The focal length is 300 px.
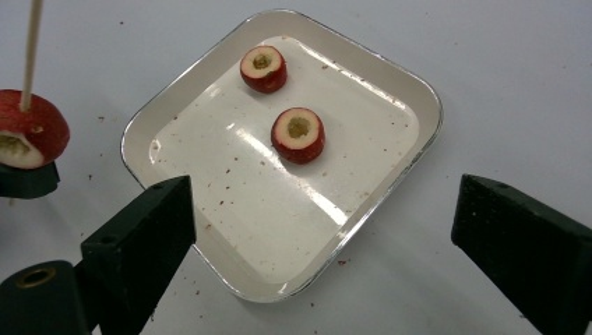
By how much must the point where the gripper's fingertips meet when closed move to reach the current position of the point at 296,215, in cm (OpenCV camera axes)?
(-0.8, 2.0, 5.3)

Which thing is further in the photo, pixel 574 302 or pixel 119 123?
pixel 119 123

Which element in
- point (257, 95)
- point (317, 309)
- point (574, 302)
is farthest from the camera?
point (257, 95)

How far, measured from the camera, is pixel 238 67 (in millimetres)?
218

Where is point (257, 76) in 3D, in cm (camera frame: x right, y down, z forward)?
(-2.3, -5.6, 18.7)

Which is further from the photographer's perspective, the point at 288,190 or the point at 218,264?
the point at 288,190

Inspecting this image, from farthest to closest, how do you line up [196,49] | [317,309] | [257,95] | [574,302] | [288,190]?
[196,49] > [257,95] > [288,190] > [317,309] > [574,302]

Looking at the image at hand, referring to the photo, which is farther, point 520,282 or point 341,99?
point 341,99

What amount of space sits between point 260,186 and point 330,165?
42 millimetres

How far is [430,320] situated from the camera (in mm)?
138

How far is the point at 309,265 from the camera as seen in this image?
0.152m

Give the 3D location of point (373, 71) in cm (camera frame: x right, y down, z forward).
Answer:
(4.8, -5.9, 18.8)

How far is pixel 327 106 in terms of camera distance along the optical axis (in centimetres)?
19.1

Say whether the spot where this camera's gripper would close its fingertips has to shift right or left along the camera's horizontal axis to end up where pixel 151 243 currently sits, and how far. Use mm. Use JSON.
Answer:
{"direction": "left", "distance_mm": 42}

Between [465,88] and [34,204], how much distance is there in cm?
28.8

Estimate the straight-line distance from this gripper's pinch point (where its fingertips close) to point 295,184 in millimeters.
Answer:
61

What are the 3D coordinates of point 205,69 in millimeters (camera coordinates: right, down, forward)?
(-62, -68, 209)

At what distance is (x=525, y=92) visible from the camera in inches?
6.96

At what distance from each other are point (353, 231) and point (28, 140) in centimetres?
13.9

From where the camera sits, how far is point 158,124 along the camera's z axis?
0.671 feet

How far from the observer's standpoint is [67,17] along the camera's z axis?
0.929 ft

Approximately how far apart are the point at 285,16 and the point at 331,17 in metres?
0.038

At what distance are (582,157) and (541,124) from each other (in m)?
0.025

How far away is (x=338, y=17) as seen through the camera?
0.226 m

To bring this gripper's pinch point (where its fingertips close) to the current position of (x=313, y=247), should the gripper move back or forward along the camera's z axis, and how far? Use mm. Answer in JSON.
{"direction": "forward", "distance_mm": 45}

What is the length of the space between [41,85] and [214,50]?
0.161 metres

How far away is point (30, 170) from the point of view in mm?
133
